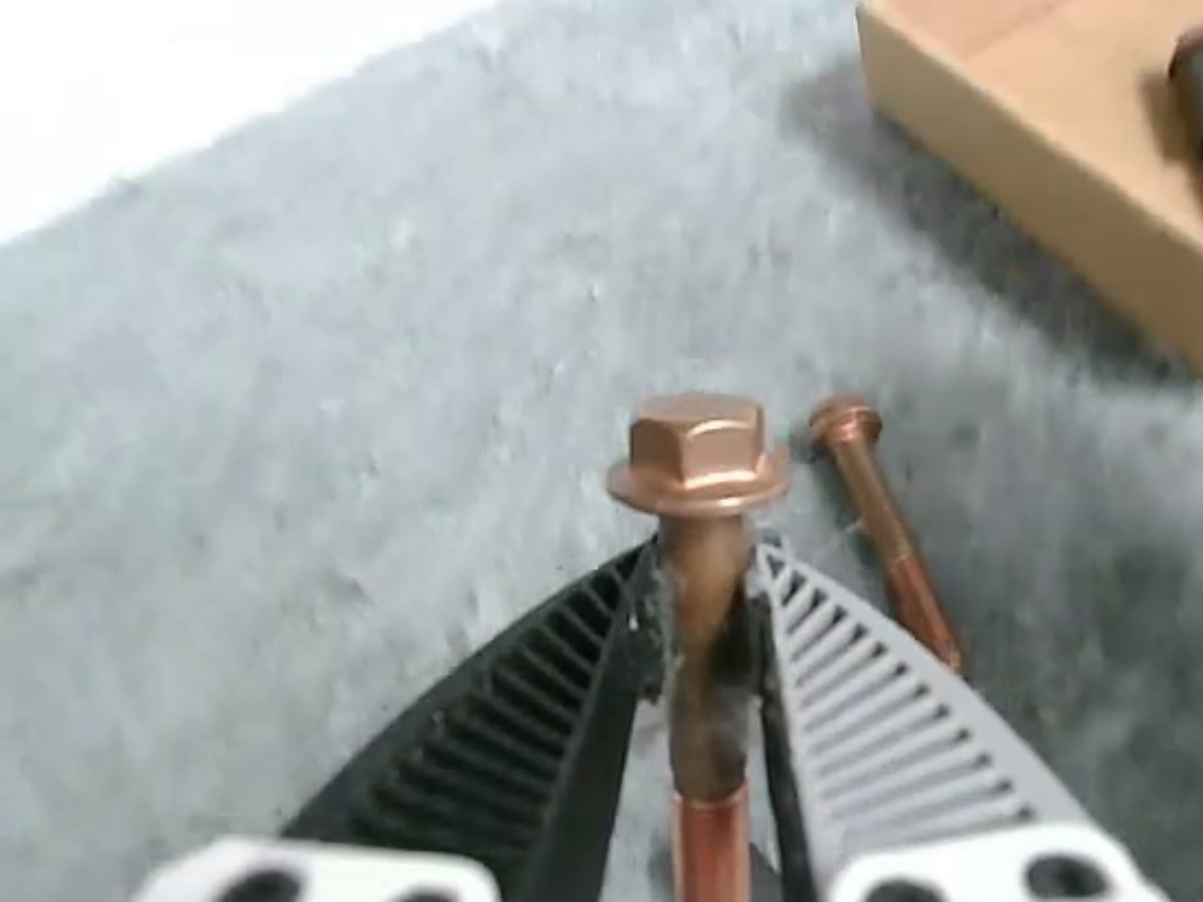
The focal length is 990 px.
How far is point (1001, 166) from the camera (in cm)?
30.7
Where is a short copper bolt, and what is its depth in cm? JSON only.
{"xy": [847, 427], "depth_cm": 27.2}
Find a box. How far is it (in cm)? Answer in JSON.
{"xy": [1019, 53], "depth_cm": 36.2}
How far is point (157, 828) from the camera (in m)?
0.252
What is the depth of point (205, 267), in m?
0.391
